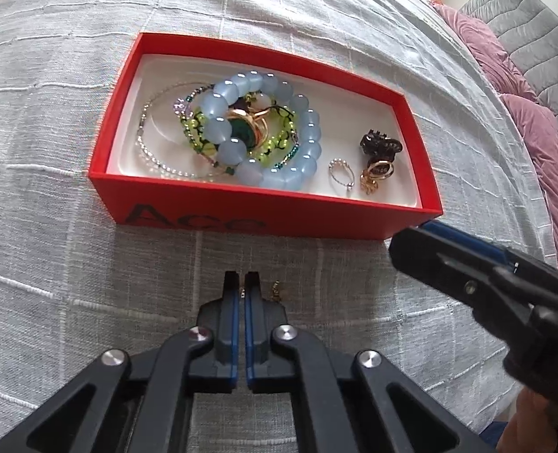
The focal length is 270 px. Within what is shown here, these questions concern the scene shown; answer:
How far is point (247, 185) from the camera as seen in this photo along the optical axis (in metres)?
0.12

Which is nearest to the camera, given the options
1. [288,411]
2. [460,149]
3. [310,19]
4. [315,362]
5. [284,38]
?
[315,362]

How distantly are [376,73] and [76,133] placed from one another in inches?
12.16

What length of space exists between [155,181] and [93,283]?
2.85 inches

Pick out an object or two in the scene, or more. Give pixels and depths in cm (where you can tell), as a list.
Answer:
- red box (252, 223): 13.6 cm
- blue bead bracelet (296, 137)
- silver ring (340, 172)
- tiny gold earring (276, 289): 15.1 cm

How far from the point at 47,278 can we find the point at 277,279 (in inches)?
5.06

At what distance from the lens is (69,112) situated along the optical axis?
12.9 cm

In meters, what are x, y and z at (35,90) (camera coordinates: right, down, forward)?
(-0.175, -0.100, 0.120)

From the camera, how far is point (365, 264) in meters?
0.18

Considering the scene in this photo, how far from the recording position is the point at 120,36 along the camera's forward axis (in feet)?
0.52

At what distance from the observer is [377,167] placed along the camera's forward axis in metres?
0.15

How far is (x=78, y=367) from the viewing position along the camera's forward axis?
96 mm

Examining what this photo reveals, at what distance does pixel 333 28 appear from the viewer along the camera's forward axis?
264mm

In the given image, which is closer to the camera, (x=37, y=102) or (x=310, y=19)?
(x=37, y=102)

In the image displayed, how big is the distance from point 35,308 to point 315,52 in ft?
1.03

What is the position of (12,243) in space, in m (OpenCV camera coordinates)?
(-0.145, 0.012, 0.096)

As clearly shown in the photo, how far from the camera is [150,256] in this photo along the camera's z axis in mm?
129

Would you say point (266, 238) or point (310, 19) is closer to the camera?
point (266, 238)
